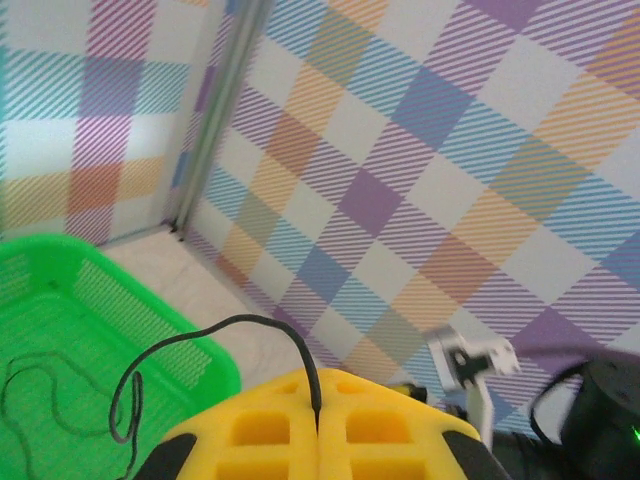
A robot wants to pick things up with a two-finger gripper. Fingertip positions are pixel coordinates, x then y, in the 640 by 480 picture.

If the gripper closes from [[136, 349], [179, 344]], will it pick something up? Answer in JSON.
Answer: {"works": true}

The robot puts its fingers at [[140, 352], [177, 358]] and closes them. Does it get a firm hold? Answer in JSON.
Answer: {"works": true}

